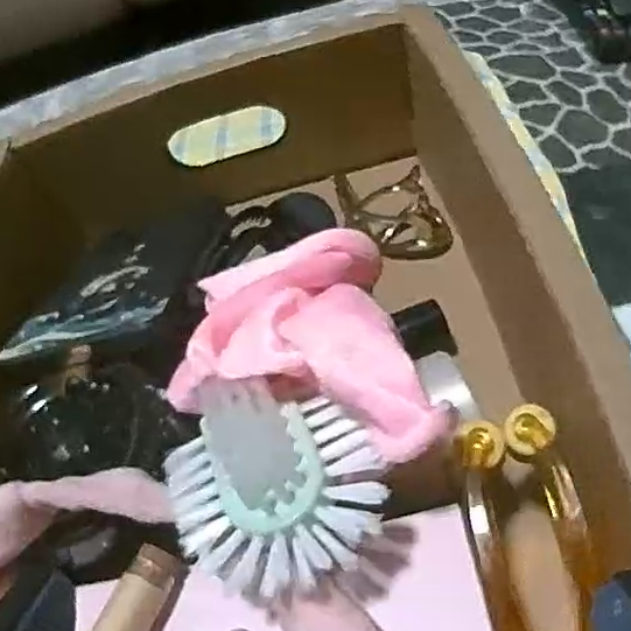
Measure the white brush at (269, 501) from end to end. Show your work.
Real size ≈ 5.5 cm
Endpoints: (229, 586), (319, 396)
Size in the image = √((319 - 229)² + (586 - 396)²) = 210 px
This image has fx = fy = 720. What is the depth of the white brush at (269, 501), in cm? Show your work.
Distance = focal length × real size / size in the image = 720 × 5.5 / 210 = 18.9 cm
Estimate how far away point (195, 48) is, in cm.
54.0
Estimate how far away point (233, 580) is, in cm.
18.1
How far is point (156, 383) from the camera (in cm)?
24.4
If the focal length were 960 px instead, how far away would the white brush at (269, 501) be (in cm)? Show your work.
Distance = focal length × real size / size in the image = 960 × 5.5 / 210 = 25.1 cm
